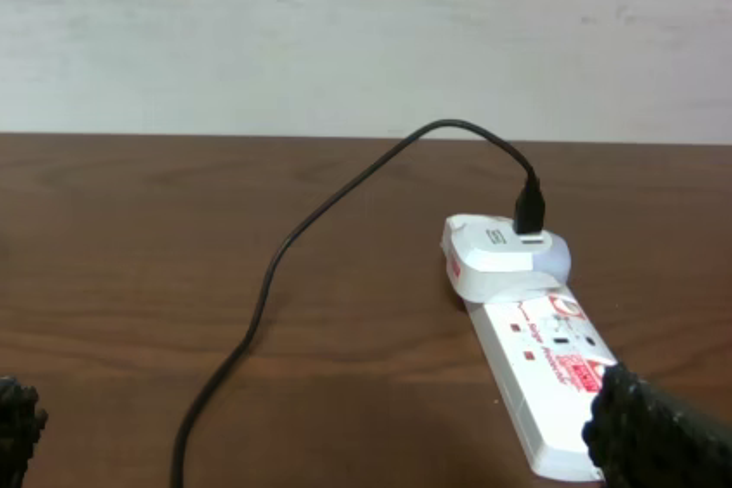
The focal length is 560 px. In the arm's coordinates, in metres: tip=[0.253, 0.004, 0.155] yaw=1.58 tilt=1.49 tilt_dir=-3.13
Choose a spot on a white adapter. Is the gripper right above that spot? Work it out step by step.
White adapter: pixel (497, 248)
Going straight down, the gripper lands: below the image
Gap right in the image ≈ 0.114 m
Gap up in the image ≈ 0.216 m
Image right, in the arm's axes = (cos(yaw), sin(yaw)) = (cos(1.58), sin(1.58)) = (-0.009, 1.000)
Image up, in the arm's axes = (-sin(yaw), cos(yaw)) = (-1.000, -0.009)
Move = gap right * image right + gap up * image up = 0.114 * (-0.009, 1.000) + 0.216 * (-1.000, -0.009) = (-0.217, 0.112) m
Goal = tip + move = (0.253, 0.004) + (-0.217, 0.112) = (0.036, 0.116) m
Length of the move = sqrt((-0.217)^2 + 0.112^2) = 0.244 m
Lined up (within 0.02 m)? 0.244 >= 0.02, so no
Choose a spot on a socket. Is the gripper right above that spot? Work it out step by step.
Socket: pixel (539, 369)
Going straight down, the gripper lands: below the image
Gap right in the image ≈ 0.119 m
Gap up in the image ≈ 0.147 m
Image right, in the arm's axes = (cos(yaw), sin(yaw)) = (cos(1.58), sin(1.58)) = (-0.009, 1.000)
Image up, in the arm's axes = (-sin(yaw), cos(yaw)) = (-1.000, -0.009)
Move = gap right * image right + gap up * image up = 0.119 * (-0.009, 1.000) + 0.147 * (-1.000, -0.009) = (-0.148, 0.118) m
Goal = tip + move = (0.253, 0.004) + (-0.148, 0.118) = (0.105, 0.122) m
Length of the move = sqrt((-0.148)^2 + 0.118^2) = 0.189 m
Lined up (within 0.02 m)? 0.189 >= 0.02, so no
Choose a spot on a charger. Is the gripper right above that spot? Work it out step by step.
Charger: pixel (265, 289)
Going straight down, the gripper lands: below the image
Gap right in the image ≈ -0.025 m
Gap up in the image ≈ 0.224 m
Image right, in the arm's axes = (cos(yaw), sin(yaw)) = (cos(1.58), sin(1.58)) = (-0.009, 1.000)
Image up, in the arm's axes = (-sin(yaw), cos(yaw)) = (-1.000, -0.009)
Move = gap right * image right + gap up * image up = -0.025 * (-0.009, 1.000) + 0.224 * (-1.000, -0.009) = (-0.224, -0.027) m
Goal = tip + move = (0.253, 0.004) + (-0.224, -0.027) = (0.029, -0.023) m
Length of the move = sqrt((-0.224)^2 + (-0.027)^2) = 0.226 m
Lined up (within 0.02 m)? 0.226 >= 0.02, so no
